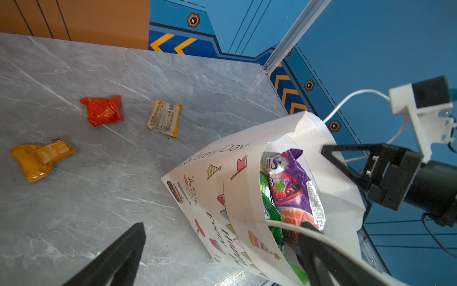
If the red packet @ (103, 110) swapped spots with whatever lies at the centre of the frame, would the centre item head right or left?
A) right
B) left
B
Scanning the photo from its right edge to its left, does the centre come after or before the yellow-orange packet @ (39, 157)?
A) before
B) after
A
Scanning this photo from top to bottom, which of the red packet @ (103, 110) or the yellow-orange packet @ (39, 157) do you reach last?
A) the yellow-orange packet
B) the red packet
A
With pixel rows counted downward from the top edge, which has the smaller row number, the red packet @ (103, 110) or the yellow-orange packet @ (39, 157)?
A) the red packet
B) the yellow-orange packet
A
